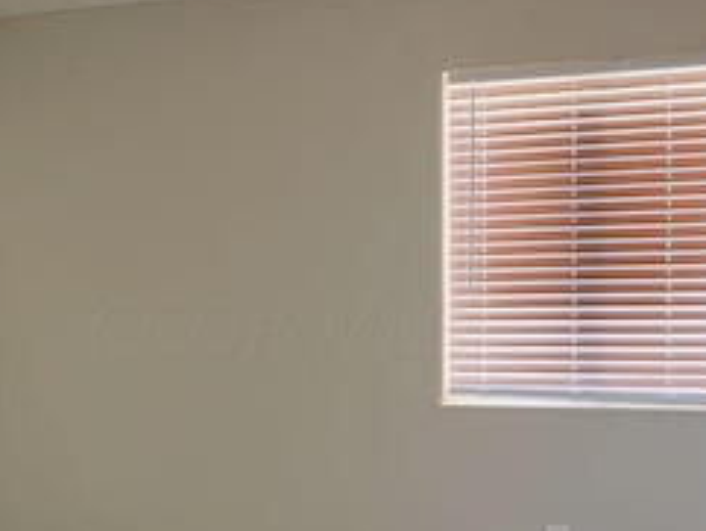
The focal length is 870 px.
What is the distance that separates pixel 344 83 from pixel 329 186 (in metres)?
0.39

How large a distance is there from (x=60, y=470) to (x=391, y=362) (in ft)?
4.88

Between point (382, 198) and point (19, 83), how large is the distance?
1646 millimetres

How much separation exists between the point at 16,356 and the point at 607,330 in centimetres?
240

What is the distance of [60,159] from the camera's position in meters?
3.62

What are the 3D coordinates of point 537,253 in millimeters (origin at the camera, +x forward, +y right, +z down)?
(3306, 668, -34)

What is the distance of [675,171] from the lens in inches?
127

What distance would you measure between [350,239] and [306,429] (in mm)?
758

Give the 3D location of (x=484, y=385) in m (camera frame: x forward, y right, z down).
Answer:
(3.32, 0.49, 0.46)

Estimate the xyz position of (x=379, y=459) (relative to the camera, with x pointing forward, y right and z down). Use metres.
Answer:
(3.31, 0.09, 0.74)

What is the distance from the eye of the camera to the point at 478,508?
3.23 meters

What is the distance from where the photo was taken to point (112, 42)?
11.8 feet

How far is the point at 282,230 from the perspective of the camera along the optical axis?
3.42 meters

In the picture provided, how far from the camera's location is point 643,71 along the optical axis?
3.25 meters

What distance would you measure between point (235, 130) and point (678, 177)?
1640 mm

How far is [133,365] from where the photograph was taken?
11.6ft

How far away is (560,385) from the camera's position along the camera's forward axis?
3269 mm

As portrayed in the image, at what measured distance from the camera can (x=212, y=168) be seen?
3490 millimetres
